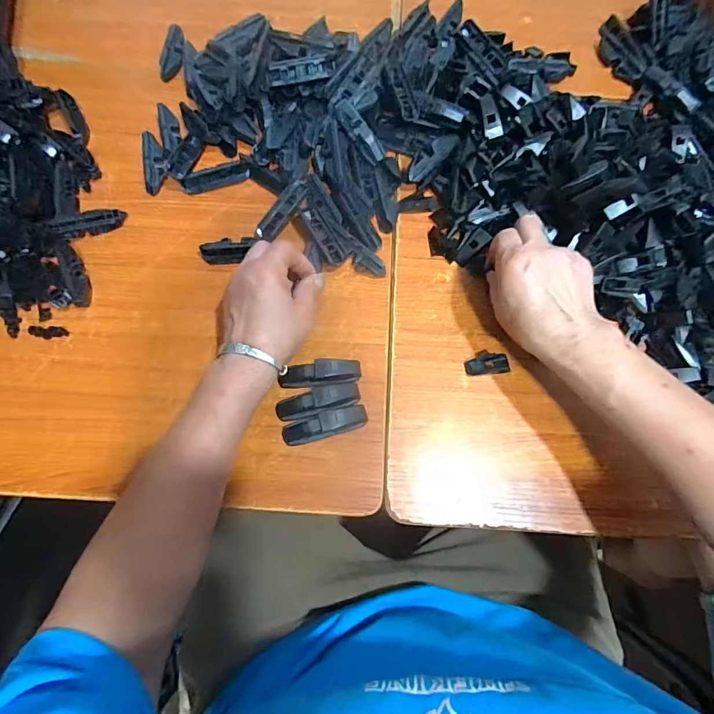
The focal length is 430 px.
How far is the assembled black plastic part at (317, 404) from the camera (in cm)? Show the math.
Endpoints: (276, 412), (357, 388)
True size ≈ 7.7 cm
Size in the image = √((357 − 276)² + (412 − 388)²) = 84 px
Depth = focal length × true size / size in the image = 430 × 7.7 / 84 = 39.4 cm
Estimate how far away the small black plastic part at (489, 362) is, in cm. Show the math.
Endpoints: (463, 365), (509, 361)
True size ≈ 4.4 cm
Size in the image = √((509 − 463)² + (365 − 361)²) = 46 px
Depth = focal length × true size / size in the image = 430 × 4.4 / 46 = 41.1 cm
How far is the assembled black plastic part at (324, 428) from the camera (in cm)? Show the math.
Endpoints: (282, 437), (366, 412)
True size ≈ 7.9 cm
Size in the image = √((366 − 282)² + (437 − 412)²) = 88 px
Depth = focal length × true size / size in the image = 430 × 7.9 / 88 = 38.6 cm
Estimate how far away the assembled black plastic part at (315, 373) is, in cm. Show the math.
Endpoints: (278, 379), (360, 368)
True size ≈ 7.7 cm
Size in the image = √((360 − 278)² + (379 − 368)²) = 83 px
Depth = focal length × true size / size in the image = 430 × 7.7 / 83 = 39.9 cm
